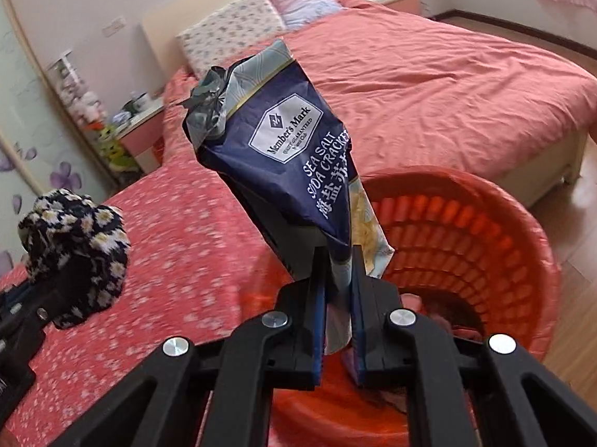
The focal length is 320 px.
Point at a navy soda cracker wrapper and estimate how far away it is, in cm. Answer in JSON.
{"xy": [257, 123], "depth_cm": 9.4}
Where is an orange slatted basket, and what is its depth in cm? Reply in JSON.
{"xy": [471, 250], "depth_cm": 31.1}
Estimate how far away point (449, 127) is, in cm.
70.7
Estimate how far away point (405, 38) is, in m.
1.268
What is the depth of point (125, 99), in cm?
190.3
